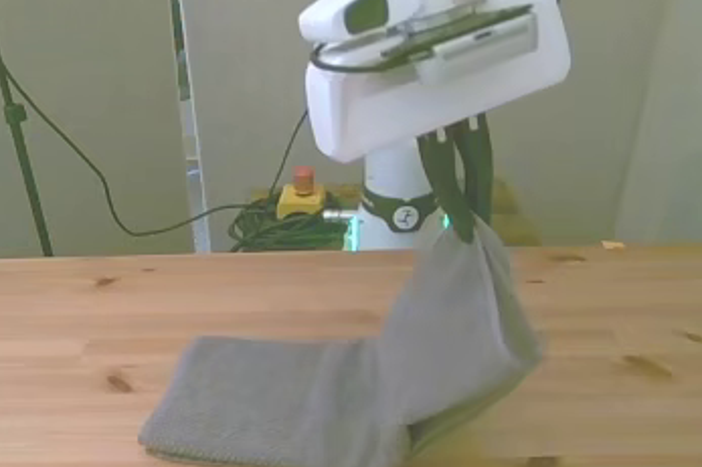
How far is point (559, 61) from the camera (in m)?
0.585
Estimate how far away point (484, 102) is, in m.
0.577
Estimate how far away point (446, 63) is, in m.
0.561
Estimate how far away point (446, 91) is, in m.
0.565
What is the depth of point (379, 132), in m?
0.558
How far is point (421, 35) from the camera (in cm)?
54.2
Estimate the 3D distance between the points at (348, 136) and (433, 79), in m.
0.074
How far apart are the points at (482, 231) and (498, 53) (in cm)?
13.3
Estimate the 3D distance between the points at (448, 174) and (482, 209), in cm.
4.3
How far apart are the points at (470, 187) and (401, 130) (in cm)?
8.2
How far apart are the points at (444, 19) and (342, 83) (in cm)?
8.0
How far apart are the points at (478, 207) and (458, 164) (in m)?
0.040
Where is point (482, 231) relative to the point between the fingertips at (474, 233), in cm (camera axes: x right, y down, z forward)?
0.4, 0.0, -1.1
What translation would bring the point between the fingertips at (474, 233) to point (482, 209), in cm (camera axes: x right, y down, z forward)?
0.2, -1.7, -1.8
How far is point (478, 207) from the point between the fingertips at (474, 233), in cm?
2.7
